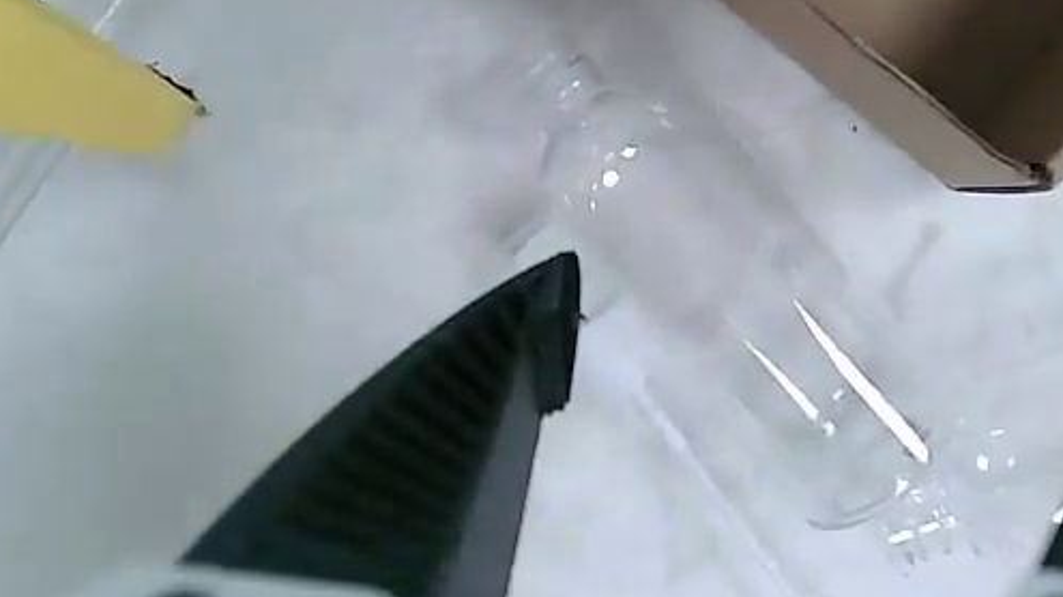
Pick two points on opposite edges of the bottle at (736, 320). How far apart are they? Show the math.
True size ~ 12.3 cm
Edge pixels: (579, 57), (858, 523)
Apparent size = sqrt((858 - 579)**2 + (523 - 57)**2) = 543 px
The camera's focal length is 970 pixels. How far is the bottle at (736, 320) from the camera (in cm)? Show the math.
Distance = focal length * true size / apparent size = 970 * 12.3 / 543 = 22.0 cm
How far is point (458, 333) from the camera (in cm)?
11.6
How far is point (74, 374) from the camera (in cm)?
21.9
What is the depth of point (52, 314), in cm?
22.0
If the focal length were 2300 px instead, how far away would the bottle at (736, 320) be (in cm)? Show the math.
Distance = focal length * true size / apparent size = 2300 * 12.3 / 543 = 52.1 cm
